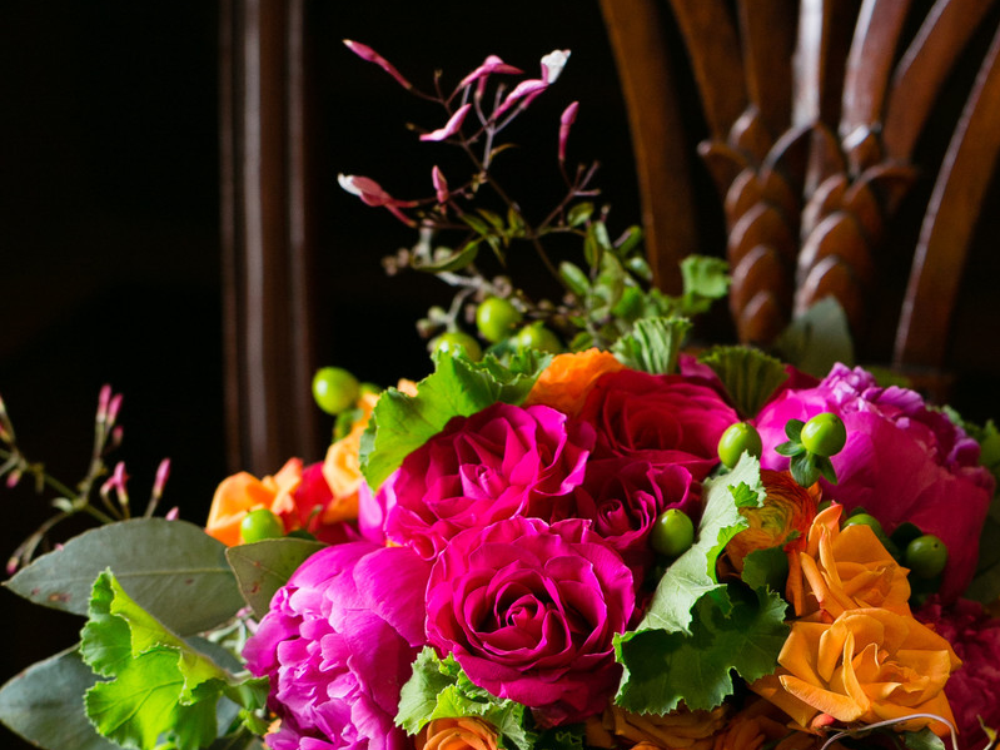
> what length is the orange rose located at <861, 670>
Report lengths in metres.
Approximately 0.053 m.
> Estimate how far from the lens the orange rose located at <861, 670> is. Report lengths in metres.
Roughly 0.587 m.
